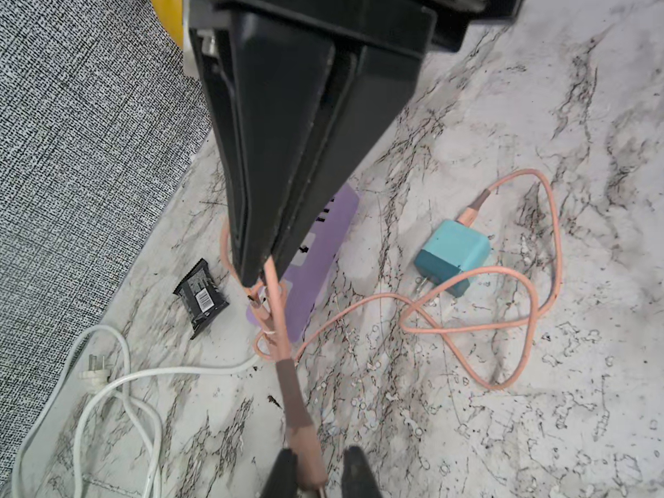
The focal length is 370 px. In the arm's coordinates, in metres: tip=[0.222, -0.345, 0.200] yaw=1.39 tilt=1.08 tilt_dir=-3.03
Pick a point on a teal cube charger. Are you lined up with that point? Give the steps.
Teal cube charger: pixel (457, 249)
Spot straight below the gripper: (311, 464)
Offset right in the picture ≈ 0.036 m
Offset up in the picture ≈ 0.139 m
Picture right, in the arm's axes = (cos(yaw), sin(yaw)) = (cos(1.39), sin(1.39)) = (0.180, 0.984)
Picture up, in the arm's axes = (-sin(yaw), cos(yaw)) = (-0.984, 0.180)
Move = offset right × picture right + offset up × picture up = 0.036 × (0.180, 0.984) + 0.139 × (-0.984, 0.180) = (-0.130, 0.060) m
Goal = tip + move = (0.222, -0.345) + (-0.130, 0.060) = (0.092, -0.285) m
Length of the move = √((-0.130)² + 0.060²) = 0.143 m
Lined up (within 0.02 m)? 0.143 ≥ 0.02, so no
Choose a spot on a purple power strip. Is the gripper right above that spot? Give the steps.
Purple power strip: pixel (307, 272)
Spot straight below the gripper: (311, 464)
Offset right in the picture ≈ -0.095 m
Offset up in the picture ≈ 0.157 m
Picture right, in the arm's axes = (cos(yaw), sin(yaw)) = (cos(1.39), sin(1.39)) = (0.180, 0.984)
Picture up, in the arm's axes = (-sin(yaw), cos(yaw)) = (-0.984, 0.180)
Move = offset right × picture right + offset up × picture up = -0.095 × (0.180, 0.984) + 0.157 × (-0.984, 0.180) = (-0.172, -0.065) m
Goal = tip + move = (0.222, -0.345) + (-0.172, -0.065) = (0.050, -0.410) m
Length of the move = √((-0.172)² + (-0.065)²) = 0.184 m
Lined up (within 0.02 m)? 0.184 ≥ 0.02, so no
